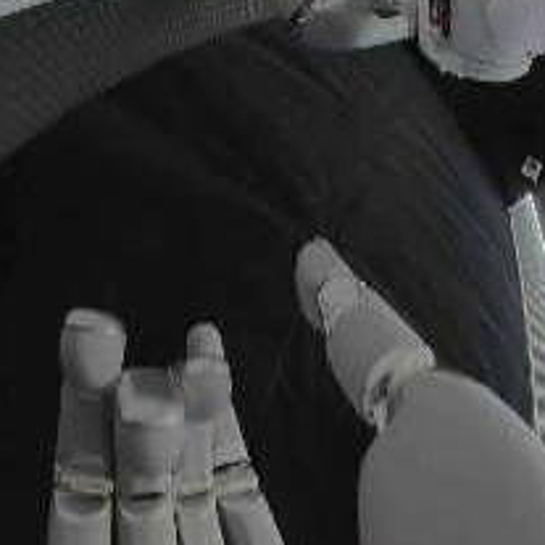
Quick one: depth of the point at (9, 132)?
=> 9.1 in
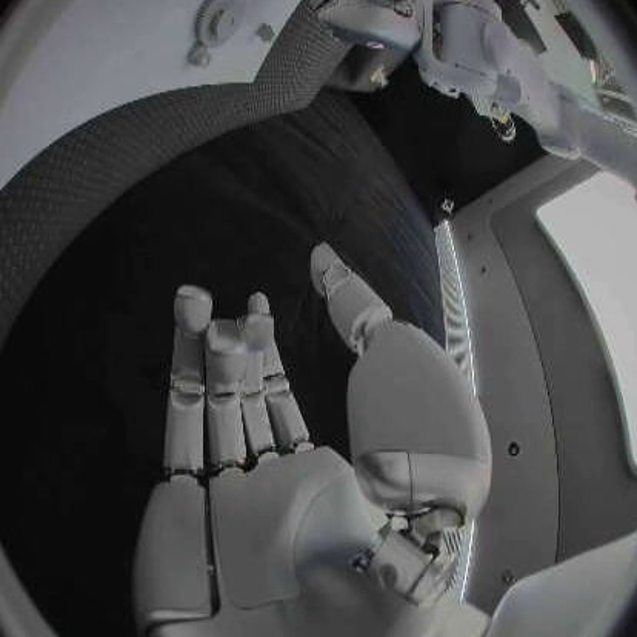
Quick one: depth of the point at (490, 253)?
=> 77.0 in
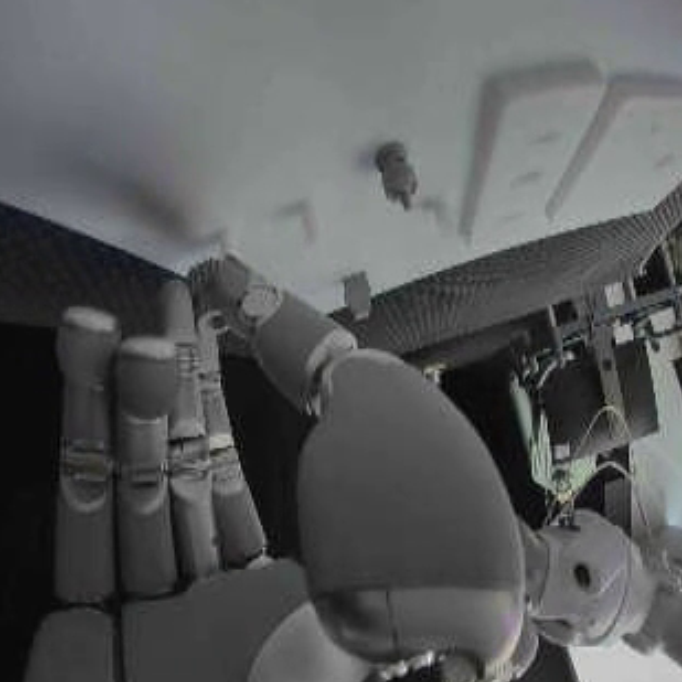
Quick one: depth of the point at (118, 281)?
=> 5.3 in
